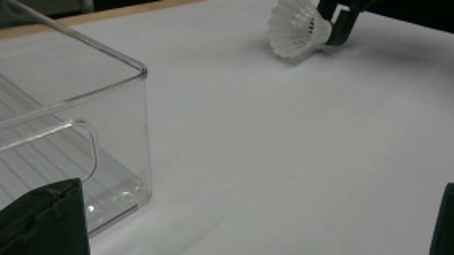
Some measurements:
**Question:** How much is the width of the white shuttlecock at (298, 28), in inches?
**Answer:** 2.3

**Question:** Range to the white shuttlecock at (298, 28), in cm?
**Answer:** 38.1

